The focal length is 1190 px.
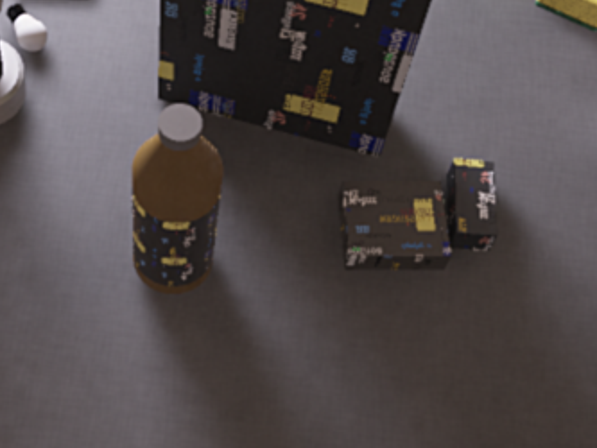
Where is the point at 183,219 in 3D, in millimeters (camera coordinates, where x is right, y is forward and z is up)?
(-84, 863, 3)

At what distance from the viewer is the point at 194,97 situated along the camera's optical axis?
1.047m

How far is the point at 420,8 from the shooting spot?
0.882m

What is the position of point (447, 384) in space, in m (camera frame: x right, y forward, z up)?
(0.119, 0.964, -0.129)

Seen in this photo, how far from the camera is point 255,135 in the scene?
3.468 feet

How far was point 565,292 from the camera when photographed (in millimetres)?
1017

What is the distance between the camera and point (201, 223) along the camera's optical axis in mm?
880

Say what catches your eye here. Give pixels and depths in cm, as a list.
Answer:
- box (393, 226): 99.8 cm

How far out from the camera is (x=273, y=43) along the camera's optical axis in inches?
37.67

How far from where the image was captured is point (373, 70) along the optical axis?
37.67 inches

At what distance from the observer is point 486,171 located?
3.383 feet
